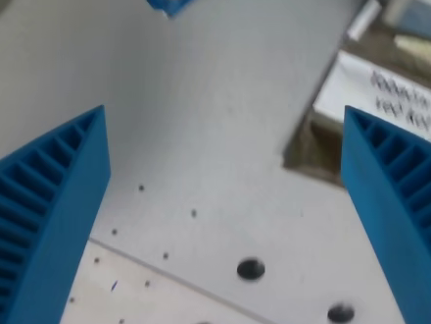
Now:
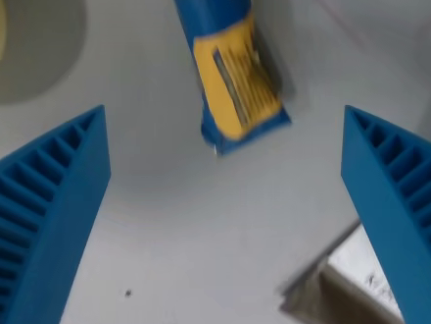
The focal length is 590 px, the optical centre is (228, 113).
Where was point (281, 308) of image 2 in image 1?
[284, 166]
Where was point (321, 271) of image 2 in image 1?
[311, 120]
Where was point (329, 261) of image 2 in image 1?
[315, 109]
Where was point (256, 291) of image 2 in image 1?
[256, 157]
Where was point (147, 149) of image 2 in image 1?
[112, 41]
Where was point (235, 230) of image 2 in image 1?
[218, 100]
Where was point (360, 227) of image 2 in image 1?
[334, 66]
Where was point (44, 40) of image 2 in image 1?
out of view
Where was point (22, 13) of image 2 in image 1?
out of view
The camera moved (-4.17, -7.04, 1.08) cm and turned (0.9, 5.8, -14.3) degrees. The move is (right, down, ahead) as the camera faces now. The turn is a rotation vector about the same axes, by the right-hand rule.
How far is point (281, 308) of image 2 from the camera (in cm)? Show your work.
In image 1: (284, 166)
Lens distortion: small
Without the rotation = (284, 166) rotated by (-0.9, -5.8, 14.3) degrees = (209, 180)
Shift in y = 180 - 308 = -128 px
Pixels from centre = 180 - 113 = 67 px
Depth = (focal length * move down - pixels from centre * move ahead) / shift = (590 * (-7.04) - 67 * 1.08) / (-128) = (-4153.6 - 72.36) / (-128) = -4225.96 / (-128) = 33.0 cm
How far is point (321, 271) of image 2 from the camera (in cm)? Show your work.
In image 1: (311, 120)
Lens distortion: small
Without the rotation = (311, 120) rotated by (-0.9, -5.8, 14.3) degrees = (246, 142)
Shift in y = 142 - 271 = -129 px
Pixels from centre = 142 - 113 = 29 px
Depth = (focal length * move down - pixels from centre * move ahead) / shift = (590 * (-7.04) - 29 * 1.08) / (-129) = (-4153.6 - 31.32) / (-129) = -4184.92 / (-129) = 32.4 cm
